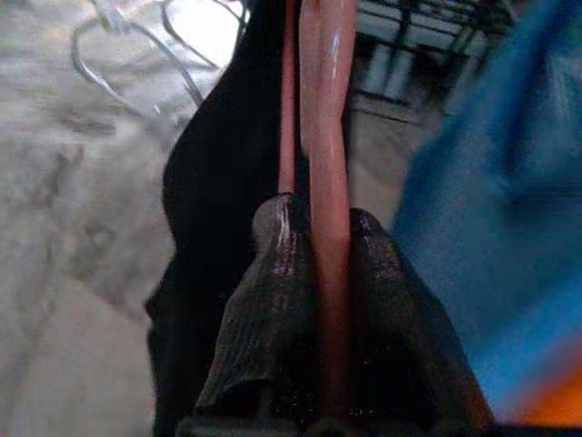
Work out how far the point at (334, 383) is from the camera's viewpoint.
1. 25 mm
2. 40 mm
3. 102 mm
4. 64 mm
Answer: 4
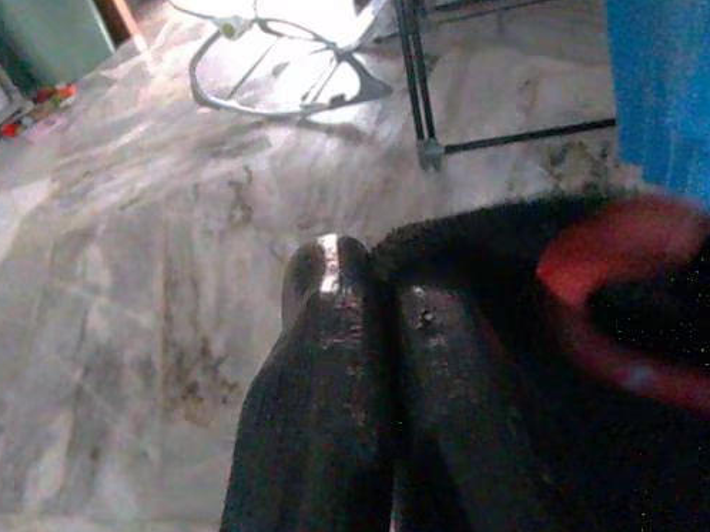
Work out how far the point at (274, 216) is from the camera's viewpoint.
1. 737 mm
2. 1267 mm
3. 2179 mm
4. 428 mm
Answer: 2
